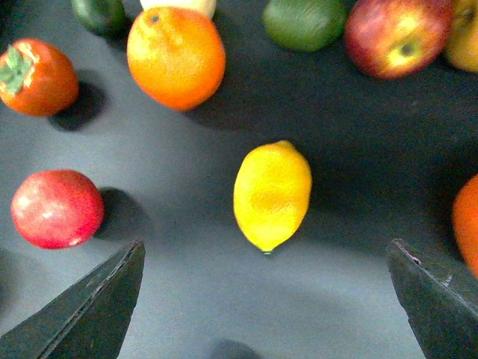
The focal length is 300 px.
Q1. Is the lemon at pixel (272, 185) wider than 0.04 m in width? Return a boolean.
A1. True

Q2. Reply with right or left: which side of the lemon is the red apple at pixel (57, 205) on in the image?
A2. Left.

